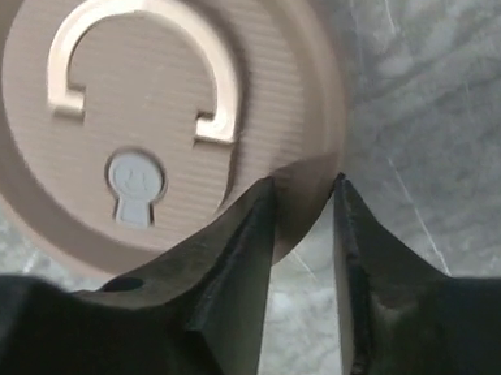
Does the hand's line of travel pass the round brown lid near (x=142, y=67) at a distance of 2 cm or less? No
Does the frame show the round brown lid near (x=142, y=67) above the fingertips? Yes.
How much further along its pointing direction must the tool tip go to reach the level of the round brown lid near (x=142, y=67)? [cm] Looks like 2.2 cm.
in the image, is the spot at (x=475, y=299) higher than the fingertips No.
